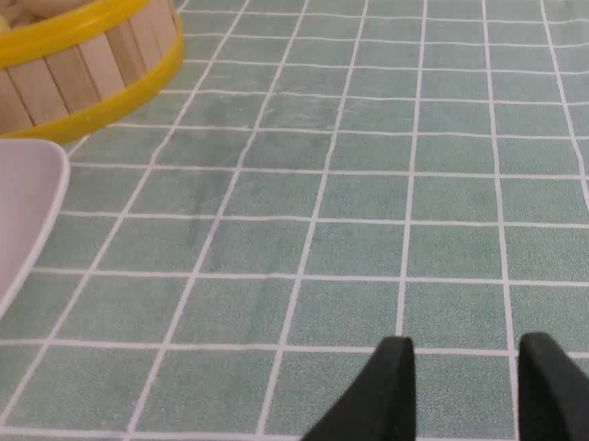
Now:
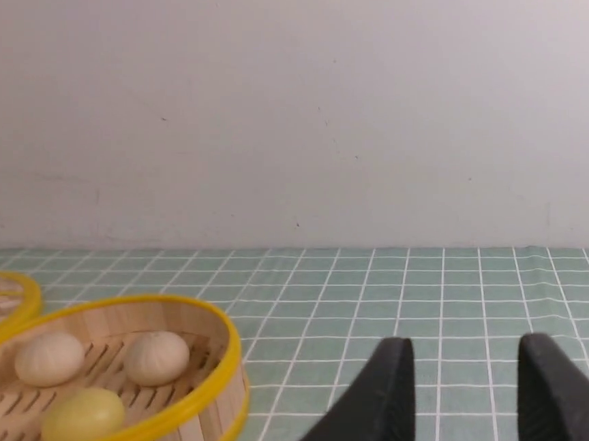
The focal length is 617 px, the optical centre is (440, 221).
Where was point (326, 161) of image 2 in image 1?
out of view
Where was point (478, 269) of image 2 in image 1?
out of view
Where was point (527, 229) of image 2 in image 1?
out of view
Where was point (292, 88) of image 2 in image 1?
out of view
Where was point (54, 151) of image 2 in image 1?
out of view
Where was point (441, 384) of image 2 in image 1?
[425, 42]
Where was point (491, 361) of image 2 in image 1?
[488, 23]
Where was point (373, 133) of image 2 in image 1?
out of view
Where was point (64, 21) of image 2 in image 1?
out of view
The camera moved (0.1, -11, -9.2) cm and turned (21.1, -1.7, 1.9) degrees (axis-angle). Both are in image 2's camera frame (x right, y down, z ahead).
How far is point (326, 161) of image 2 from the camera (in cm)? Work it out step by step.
Match in image 1: out of view, so can't triangulate
Depth by eye ~ 80.8 cm
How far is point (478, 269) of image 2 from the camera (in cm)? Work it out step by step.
Match in image 1: out of view, so can't triangulate
Depth by eye ~ 79.4 cm
